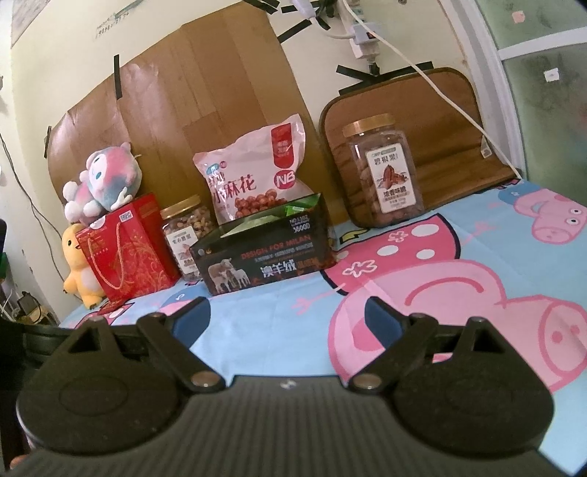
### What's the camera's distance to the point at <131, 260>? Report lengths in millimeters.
505

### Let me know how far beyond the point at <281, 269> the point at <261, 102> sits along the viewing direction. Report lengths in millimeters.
143

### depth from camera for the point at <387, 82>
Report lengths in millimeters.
460

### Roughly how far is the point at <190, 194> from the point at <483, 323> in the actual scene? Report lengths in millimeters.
598

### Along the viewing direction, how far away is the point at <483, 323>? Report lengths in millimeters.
70

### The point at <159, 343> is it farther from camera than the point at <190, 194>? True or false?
false

